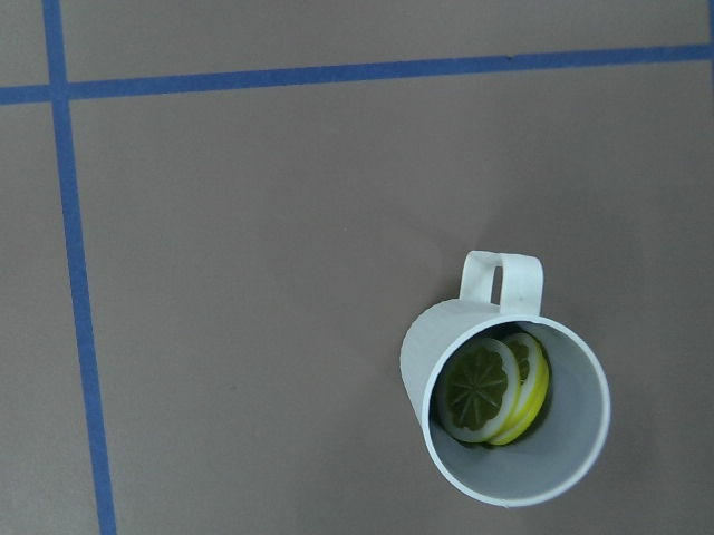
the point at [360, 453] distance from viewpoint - 31.6 centimeters
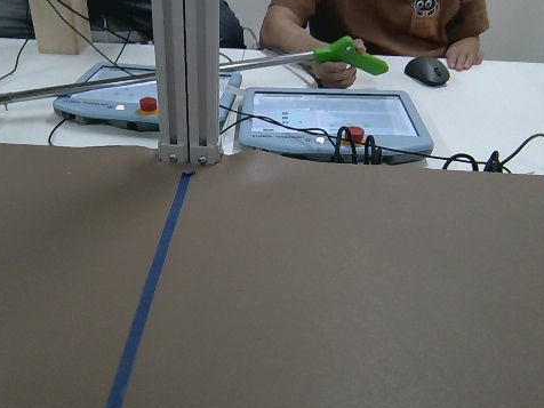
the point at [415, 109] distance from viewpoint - 90.6 centimeters
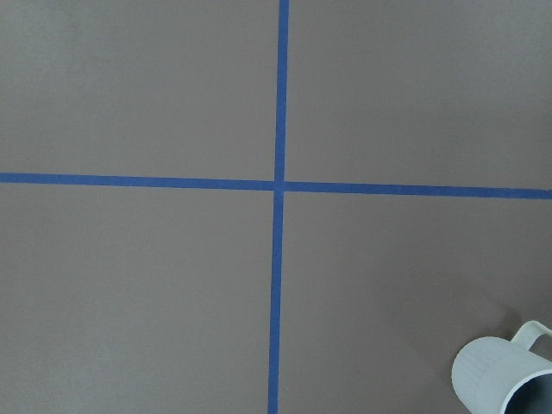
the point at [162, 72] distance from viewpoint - 40.1 centimeters
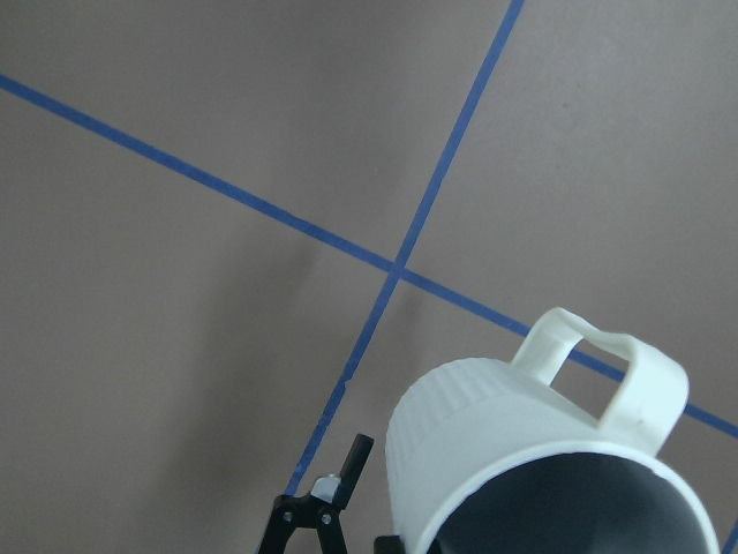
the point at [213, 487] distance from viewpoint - 44.6 centimeters
